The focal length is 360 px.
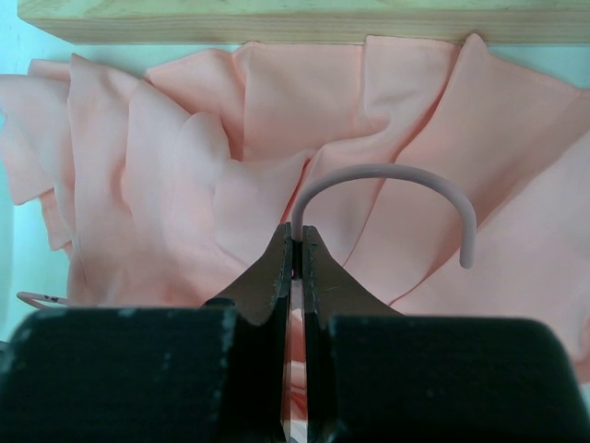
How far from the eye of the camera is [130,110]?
0.294 meters

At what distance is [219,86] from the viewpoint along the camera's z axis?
11.50 inches

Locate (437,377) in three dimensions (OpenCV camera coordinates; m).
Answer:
(0.014, 0.016, 0.037)

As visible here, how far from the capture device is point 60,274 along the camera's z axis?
0.365m

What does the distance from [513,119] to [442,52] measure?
0.067 metres

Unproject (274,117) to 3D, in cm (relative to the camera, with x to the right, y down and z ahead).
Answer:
(-2.0, -8.4, 28.7)

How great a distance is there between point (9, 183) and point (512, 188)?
0.433m

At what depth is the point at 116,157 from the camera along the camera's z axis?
29.7 centimetres

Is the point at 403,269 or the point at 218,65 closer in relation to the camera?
the point at 403,269

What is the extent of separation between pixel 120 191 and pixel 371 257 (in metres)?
0.218

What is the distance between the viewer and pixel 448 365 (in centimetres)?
3.7

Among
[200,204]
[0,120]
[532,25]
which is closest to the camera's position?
[532,25]

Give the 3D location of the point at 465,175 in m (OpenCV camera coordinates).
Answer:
(0.117, -0.033, 0.252)

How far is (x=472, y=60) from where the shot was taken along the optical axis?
236 millimetres

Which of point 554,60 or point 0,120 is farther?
point 0,120

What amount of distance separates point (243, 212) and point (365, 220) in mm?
82

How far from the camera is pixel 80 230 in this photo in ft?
1.081

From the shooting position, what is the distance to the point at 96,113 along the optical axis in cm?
28.8

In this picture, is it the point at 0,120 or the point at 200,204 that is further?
the point at 0,120

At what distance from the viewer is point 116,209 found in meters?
0.312

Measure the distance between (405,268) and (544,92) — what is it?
0.152m

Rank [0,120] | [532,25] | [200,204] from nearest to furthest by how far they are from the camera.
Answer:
[532,25] → [200,204] → [0,120]

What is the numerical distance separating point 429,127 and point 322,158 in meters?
0.076
